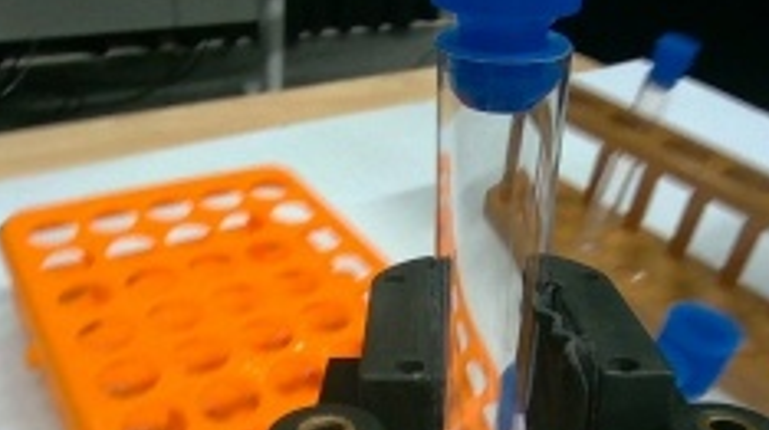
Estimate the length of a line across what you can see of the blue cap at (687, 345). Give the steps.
Real span ≈ 1.4 cm
Edge pixels: (662, 333), (724, 364)
Span in pixels = sqrt((724 - 662)^2 + (364 - 333)^2) = 69 px
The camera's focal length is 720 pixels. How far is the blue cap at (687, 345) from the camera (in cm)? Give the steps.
Distance = focal length * real span / span in pixels = 720 * 1.4 / 69 = 14.6 cm
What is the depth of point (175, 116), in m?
0.517
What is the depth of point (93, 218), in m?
0.283
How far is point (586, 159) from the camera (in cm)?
49.8
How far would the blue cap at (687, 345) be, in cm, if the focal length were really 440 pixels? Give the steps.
Distance = focal length * real span / span in pixels = 440 * 1.4 / 69 = 8.9 cm
